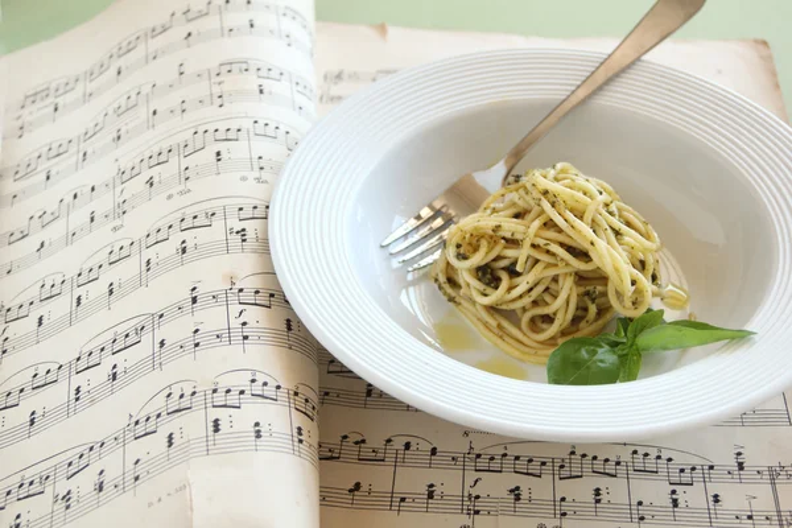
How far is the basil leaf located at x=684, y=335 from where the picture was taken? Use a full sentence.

The basil leaf located at x=684, y=335 lies at roughly 498 mm from the camera.

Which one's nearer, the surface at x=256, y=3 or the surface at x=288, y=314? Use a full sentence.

In the comparison between the surface at x=256, y=3 and the surface at x=288, y=314, the closer to the camera is the surface at x=288, y=314.

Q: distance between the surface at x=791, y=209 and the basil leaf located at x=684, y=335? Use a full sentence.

The vector from the surface at x=791, y=209 to the basil leaf located at x=684, y=335 has a length of 90 mm.

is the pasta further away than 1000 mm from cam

Nope.

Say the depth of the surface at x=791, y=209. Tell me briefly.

The depth of the surface at x=791, y=209 is 542 mm.

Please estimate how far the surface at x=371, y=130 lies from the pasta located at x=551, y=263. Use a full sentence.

The surface at x=371, y=130 and the pasta located at x=551, y=263 sit about 105 mm from each other.

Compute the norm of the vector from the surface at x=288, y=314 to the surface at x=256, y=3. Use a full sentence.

A string stretched from the surface at x=288, y=314 to the surface at x=256, y=3 would measure 194 mm.

